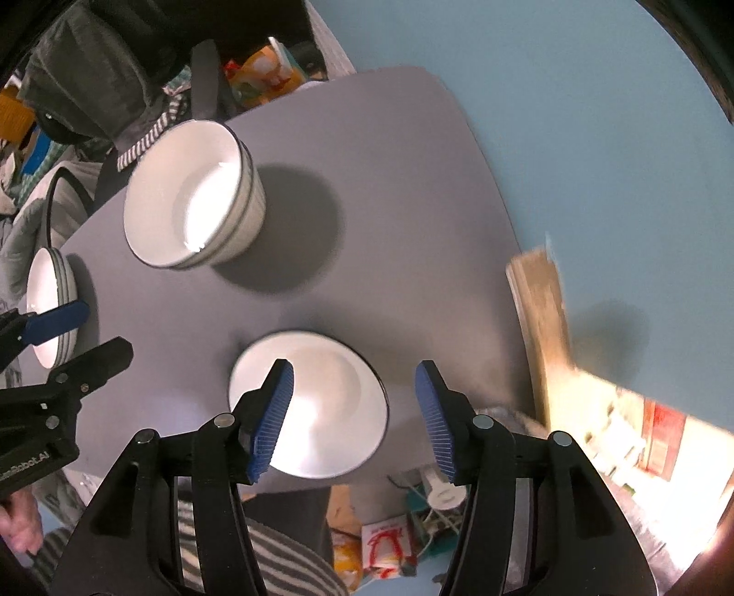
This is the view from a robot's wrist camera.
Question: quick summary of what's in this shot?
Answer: A gripper's black fingers with blue pads are over a grey tabletop holding round white dishes with dark rims, with clutter around the edges and a plain blue surface on the right.

Question: how far apart the grey worktop at pixel <367, 193> and the point at pixel <317, 408>
(in centimeters)
Answer: A straight line from the grey worktop at pixel <367, 193> to the point at pixel <317, 408> would be 18.7cm long.

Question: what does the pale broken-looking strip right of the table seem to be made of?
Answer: Looks like wood

